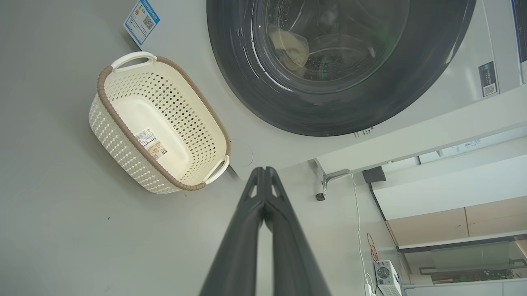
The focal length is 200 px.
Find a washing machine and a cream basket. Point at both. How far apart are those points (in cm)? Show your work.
Washing machine: at (319, 73), depth ≈ 51.6 cm
Cream basket: at (158, 128), depth ≈ 56.6 cm
Gap in the image plane ≈ 46.8 cm
Depth gap = 56.6 - 51.6 = 5.0 cm
Total distance = sqrt(gap in the image plane^2 + depth gap^2) = sqrt(46.8^2 + 5.0^2) = 47.1 cm
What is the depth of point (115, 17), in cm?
56.2
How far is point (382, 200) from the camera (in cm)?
389.1
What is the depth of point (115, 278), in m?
0.379
